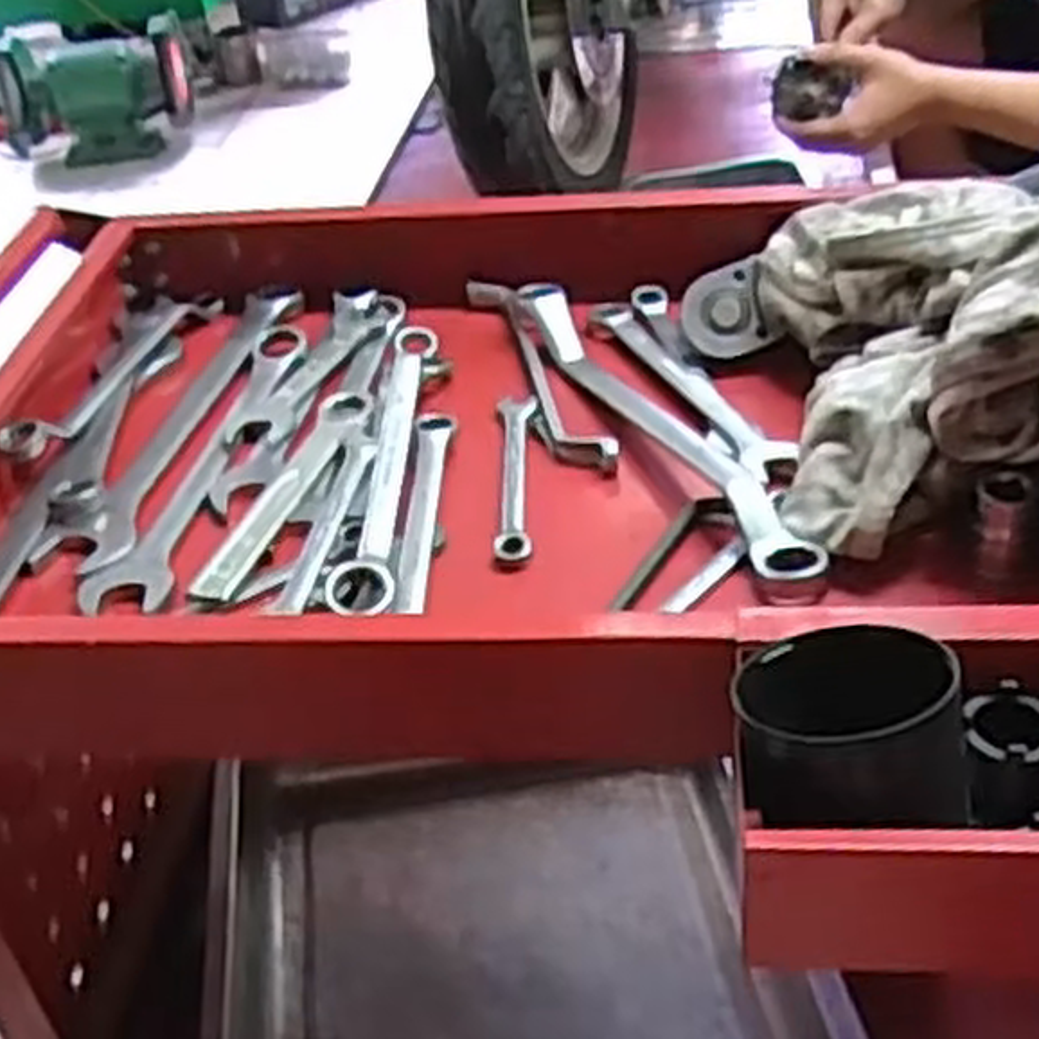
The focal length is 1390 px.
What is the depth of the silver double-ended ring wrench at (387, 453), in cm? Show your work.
Edge pixels: (431, 330), (350, 616)
Actual size across the view ≈ 13.1 cm
Apparent size = √((431 - 350)² + (616 - 330)²) = 297 px
Distance = focal length · actual size / apparent size = 1390 · 13.1 / 297 = 61.3 cm
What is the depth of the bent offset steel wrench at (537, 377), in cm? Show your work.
Edge pixels: (475, 281), (600, 473)
Actual size across the view ≈ 11.2 cm
Apparent size = √((600 - 475)² + (473 - 281)²) = 229 px
Distance = focal length · actual size / apparent size = 1390 · 11.2 / 229 = 68.0 cm
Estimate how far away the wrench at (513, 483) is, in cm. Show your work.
Edge pixels: (517, 399), (511, 568)
Actual size across the view ≈ 7.5 cm
Apparent size = √((517 - 511)² + (568 - 399)²) = 169 px
Distance = focal length · actual size / apparent size = 1390 · 7.5 / 169 = 61.7 cm
